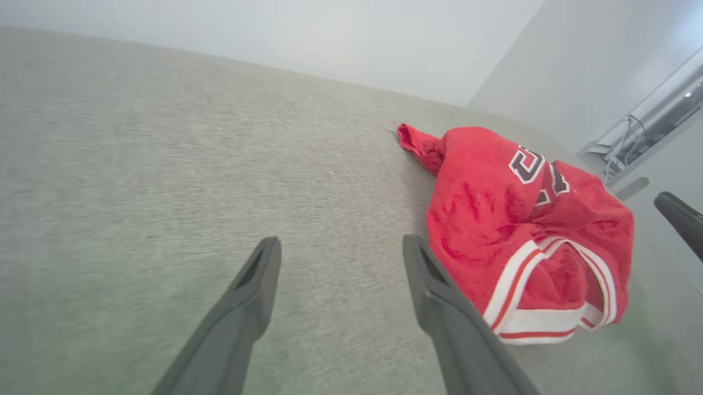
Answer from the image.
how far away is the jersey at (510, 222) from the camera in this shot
Looks like 22 cm.
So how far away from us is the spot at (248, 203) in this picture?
Looks like 17 cm.
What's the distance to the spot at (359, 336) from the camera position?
Estimated at 15 cm.
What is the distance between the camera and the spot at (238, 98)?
Close to 22 cm.
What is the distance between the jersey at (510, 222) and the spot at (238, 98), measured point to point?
Somewhere around 21 cm.
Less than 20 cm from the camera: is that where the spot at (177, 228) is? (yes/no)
yes
